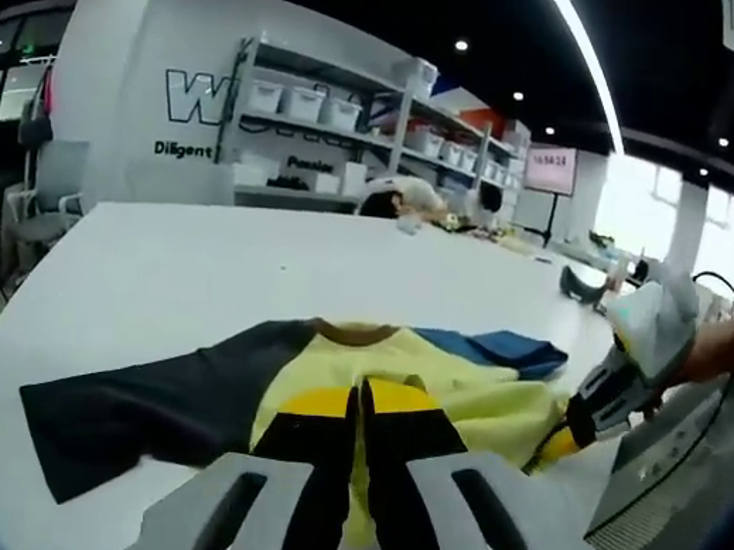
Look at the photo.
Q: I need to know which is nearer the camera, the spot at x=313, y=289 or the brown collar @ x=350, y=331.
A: the brown collar @ x=350, y=331
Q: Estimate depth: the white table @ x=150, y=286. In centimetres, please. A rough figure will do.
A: 36 centimetres
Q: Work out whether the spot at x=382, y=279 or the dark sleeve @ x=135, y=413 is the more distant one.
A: the spot at x=382, y=279
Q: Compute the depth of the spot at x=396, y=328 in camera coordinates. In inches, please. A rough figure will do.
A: 15 inches
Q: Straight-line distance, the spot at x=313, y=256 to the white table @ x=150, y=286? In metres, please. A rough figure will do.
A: 0.36 metres
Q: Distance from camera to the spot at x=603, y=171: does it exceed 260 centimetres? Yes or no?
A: yes
